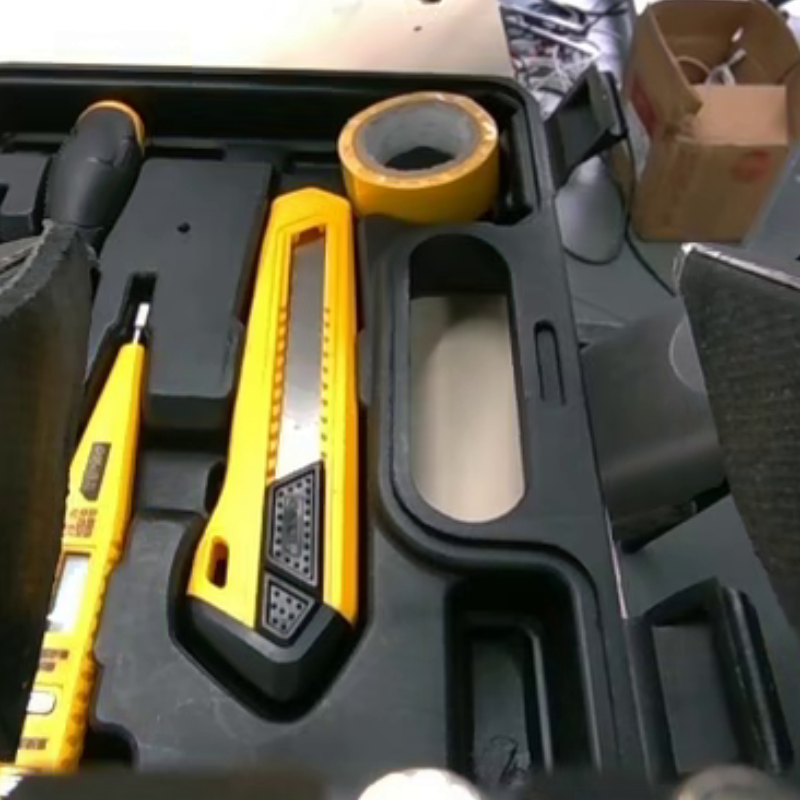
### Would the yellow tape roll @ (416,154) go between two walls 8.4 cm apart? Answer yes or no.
Yes

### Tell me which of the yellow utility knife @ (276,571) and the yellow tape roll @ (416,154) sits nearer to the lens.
The yellow utility knife

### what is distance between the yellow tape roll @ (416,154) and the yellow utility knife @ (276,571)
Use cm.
13 cm

